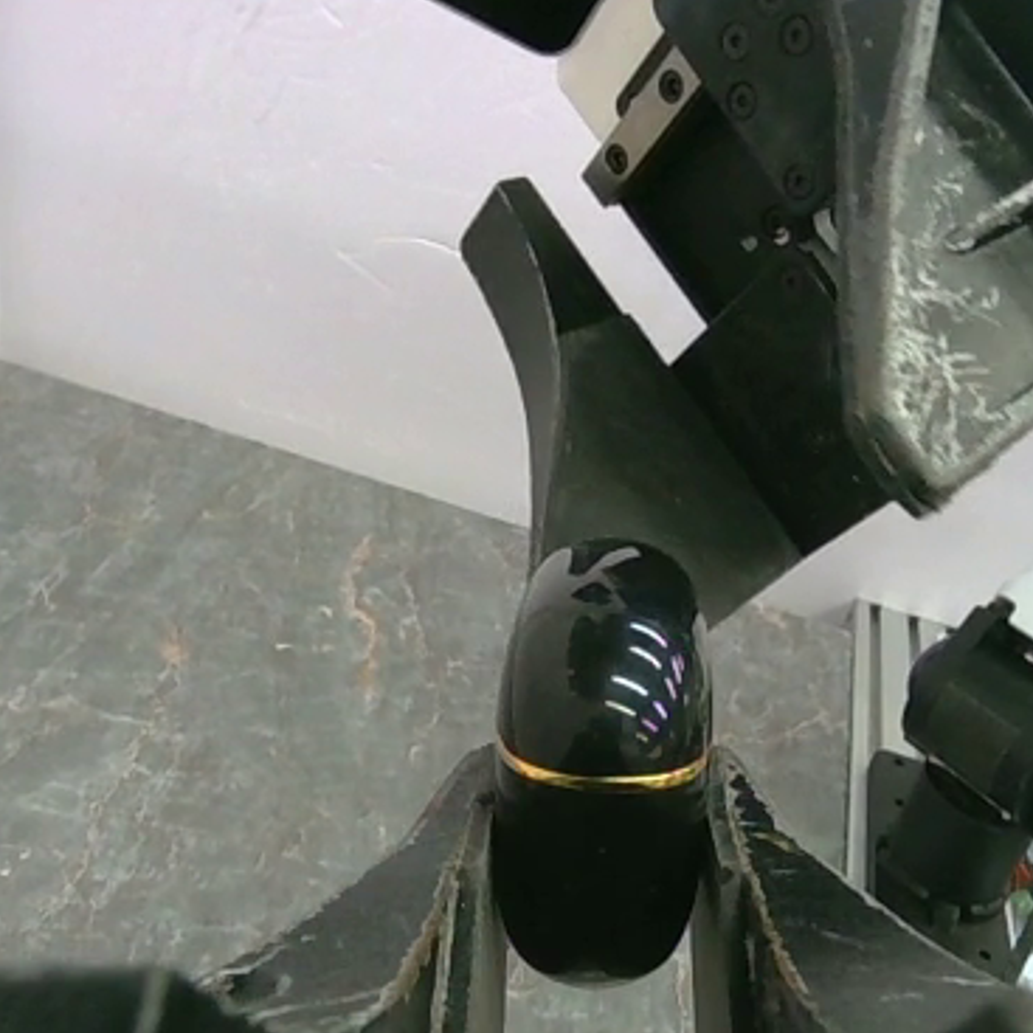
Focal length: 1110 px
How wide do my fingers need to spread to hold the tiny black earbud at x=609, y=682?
2.2 cm.
